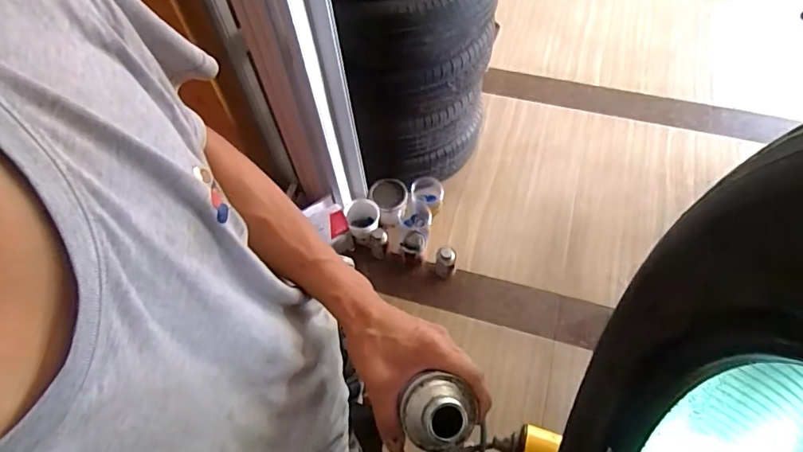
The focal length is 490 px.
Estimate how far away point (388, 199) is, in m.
1.587
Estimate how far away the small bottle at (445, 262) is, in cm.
156.7
